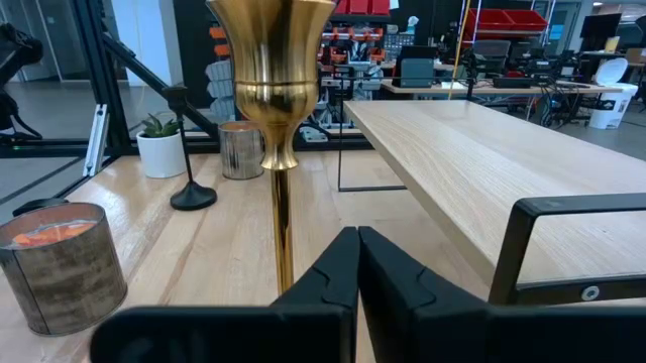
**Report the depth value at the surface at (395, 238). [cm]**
41.9 centimetres

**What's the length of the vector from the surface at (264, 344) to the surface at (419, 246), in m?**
0.393 metres

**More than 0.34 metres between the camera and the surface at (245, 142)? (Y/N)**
Y

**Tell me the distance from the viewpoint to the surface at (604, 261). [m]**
0.138 metres

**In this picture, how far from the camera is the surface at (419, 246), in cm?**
40.3 centimetres

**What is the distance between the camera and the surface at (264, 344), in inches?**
1.4 inches

